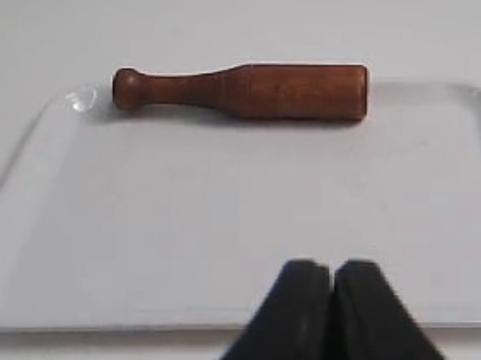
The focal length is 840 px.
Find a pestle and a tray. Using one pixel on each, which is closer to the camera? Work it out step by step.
Pestle: pixel (241, 91), depth ≈ 48.8 cm
Tray: pixel (251, 214), depth ≈ 42.1 cm
Depths: 42.1 < 48.8
Answer: tray
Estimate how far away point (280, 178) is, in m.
0.45
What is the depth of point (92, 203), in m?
0.43
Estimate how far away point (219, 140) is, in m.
0.48
